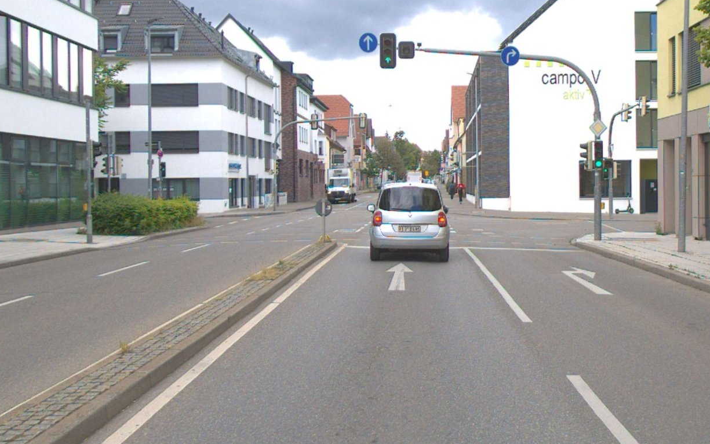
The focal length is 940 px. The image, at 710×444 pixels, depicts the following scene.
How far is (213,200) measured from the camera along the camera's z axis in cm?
5840

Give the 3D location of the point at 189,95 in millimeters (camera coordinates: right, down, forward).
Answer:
(-10120, -7389, 58301)

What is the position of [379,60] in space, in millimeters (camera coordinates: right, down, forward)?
(762, -4756, 28843)

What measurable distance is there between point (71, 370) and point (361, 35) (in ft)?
72.1

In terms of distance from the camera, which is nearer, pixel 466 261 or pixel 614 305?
pixel 614 305

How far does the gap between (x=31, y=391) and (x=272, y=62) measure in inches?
2777

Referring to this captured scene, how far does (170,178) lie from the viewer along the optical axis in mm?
58532

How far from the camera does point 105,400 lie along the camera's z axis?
635cm

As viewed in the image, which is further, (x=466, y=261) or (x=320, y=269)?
(x=466, y=261)

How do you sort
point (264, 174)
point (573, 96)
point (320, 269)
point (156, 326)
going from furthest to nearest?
point (264, 174), point (573, 96), point (320, 269), point (156, 326)

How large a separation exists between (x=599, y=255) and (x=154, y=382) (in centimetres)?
1605

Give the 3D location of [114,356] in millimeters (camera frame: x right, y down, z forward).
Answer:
(-2099, 1123, 8491)

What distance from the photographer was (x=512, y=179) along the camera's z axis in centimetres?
5785

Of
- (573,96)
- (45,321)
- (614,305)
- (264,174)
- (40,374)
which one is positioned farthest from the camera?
(264,174)

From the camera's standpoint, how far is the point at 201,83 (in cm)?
5821

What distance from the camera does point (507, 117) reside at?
2281 inches

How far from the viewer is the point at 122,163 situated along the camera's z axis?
4735cm

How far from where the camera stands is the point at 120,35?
5864 cm

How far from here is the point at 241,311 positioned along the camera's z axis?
10681 mm

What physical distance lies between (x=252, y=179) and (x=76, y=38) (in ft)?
100

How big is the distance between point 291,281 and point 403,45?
15493mm

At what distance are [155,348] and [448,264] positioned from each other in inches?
423

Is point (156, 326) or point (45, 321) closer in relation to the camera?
point (156, 326)
